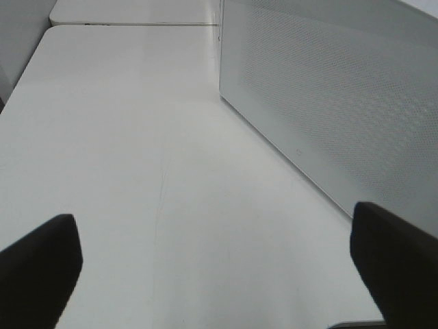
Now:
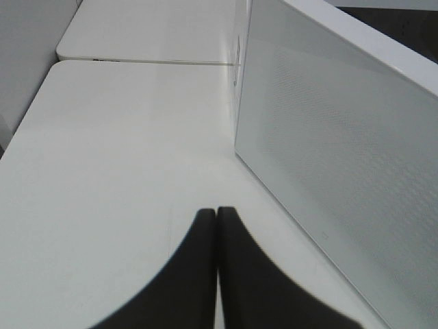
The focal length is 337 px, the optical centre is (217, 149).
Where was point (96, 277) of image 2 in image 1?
[97, 198]
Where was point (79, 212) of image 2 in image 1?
[79, 149]
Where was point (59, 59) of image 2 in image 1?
[53, 24]
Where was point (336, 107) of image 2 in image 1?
[300, 23]
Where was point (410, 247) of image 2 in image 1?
[366, 138]
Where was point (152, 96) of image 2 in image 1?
[142, 54]
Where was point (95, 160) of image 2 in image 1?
[91, 107]
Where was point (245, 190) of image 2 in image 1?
[229, 127]
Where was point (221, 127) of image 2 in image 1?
[207, 77]
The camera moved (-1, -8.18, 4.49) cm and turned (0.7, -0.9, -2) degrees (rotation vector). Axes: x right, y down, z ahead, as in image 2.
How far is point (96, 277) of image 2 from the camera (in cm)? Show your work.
In image 1: (97, 198)
Lens distortion: small
With the camera's turn undone = (97, 198) rotated by (-0.7, 0.9, 2) degrees = (101, 198)
Shift in y = 198 - 277 = -79 px
Pixels from centre = 198 - 149 = 49 px
Depth = (focal length * move down - pixels from centre * move ahead) / shift = (337 * (-8.18) - 49 * 4.49) / (-79) = (-2756.66 - 220.01) / (-79) = -2976.67 / (-79) = 37.7 cm
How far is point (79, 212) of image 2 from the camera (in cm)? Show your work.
In image 1: (79, 149)
Lens distortion: small
With the camera's turn undone = (79, 149) rotated by (-0.7, 0.9, 2) degrees = (85, 148)
Shift in y = 148 - 212 = -64 px
Pixels from centre = 148 - 149 = -1 px
Depth = (focal length * move down - pixels from centre * move ahead) / shift = (337 * (-8.18) - (-1) * 4.49) / (-64) = (-2756.66 - (-4.49)) / (-64) = -2752.17 / (-64) = 43.0 cm
